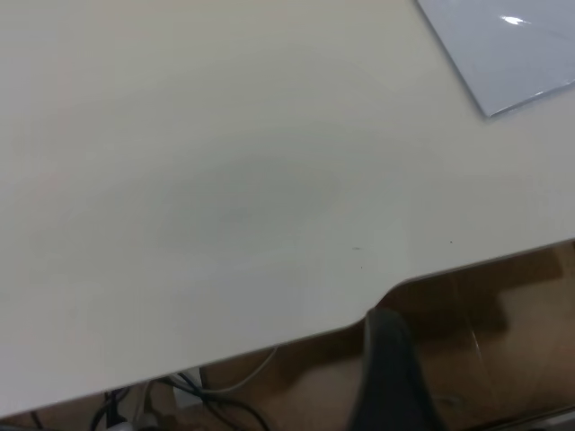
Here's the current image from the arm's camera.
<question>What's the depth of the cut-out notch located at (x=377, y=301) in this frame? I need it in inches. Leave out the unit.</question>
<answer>17.7</answer>
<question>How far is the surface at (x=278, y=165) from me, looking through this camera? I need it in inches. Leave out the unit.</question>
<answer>19.2</answer>
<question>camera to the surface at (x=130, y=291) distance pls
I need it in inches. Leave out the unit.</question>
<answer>18.0</answer>
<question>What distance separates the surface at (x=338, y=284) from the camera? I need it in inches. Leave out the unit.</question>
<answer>17.9</answer>
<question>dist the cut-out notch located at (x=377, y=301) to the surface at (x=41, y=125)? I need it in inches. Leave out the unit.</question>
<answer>13.4</answer>
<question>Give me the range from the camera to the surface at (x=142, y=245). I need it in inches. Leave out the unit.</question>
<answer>18.5</answer>
